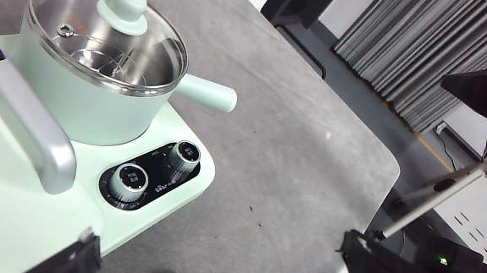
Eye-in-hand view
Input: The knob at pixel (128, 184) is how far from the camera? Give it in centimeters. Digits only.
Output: 36.6
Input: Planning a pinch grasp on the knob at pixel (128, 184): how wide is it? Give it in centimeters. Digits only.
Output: 3.3
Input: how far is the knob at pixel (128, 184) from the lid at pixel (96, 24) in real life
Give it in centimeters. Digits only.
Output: 15.3
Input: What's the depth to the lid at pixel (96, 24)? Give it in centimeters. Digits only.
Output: 35.9
